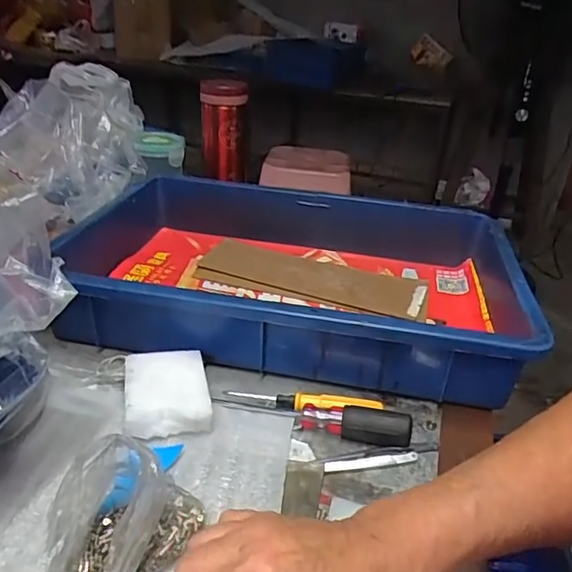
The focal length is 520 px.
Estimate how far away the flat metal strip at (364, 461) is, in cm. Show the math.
Endpoints: (324, 468), (417, 456)
Actual size ≈ 6.6 cm
Apparent size = √((417 − 324)² + (468 − 456)²) = 94 px
Distance from the camera = focal length × actual size ÷ apparent size = 520 × 6.6 ÷ 94 = 36.5 cm
